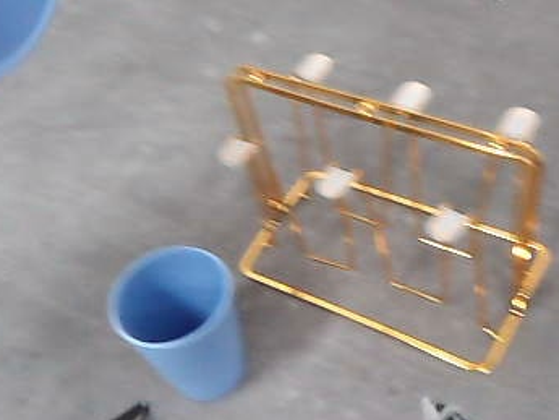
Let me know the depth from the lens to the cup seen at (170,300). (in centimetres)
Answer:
~54.6 centimetres.
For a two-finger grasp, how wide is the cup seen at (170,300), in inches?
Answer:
~3.1 inches.
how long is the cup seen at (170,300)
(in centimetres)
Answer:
~11.4 centimetres.
